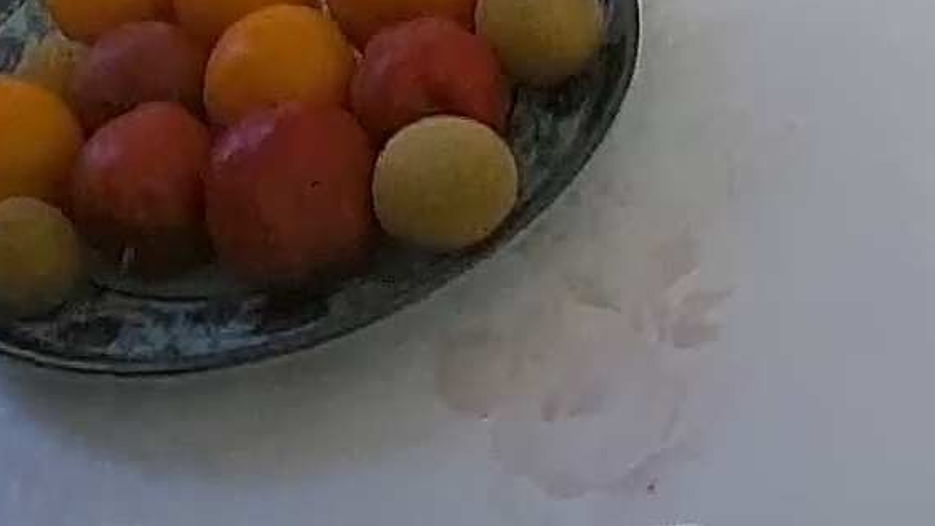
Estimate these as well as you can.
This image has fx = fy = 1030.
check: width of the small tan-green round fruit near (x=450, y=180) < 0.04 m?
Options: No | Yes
Yes
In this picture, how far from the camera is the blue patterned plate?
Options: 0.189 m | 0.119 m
0.189 m
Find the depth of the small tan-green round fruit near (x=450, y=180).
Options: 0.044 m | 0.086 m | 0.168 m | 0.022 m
0.168 m
